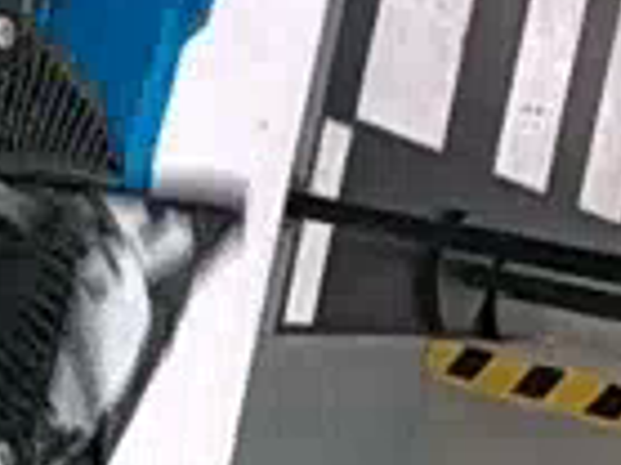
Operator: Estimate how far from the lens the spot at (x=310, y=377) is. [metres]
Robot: around 2.05 meters
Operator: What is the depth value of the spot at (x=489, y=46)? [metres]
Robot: around 2.46 meters
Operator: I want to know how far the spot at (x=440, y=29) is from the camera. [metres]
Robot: around 2.22 meters
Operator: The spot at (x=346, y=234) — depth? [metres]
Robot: around 2.09 meters
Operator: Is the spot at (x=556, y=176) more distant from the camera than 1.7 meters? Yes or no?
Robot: yes
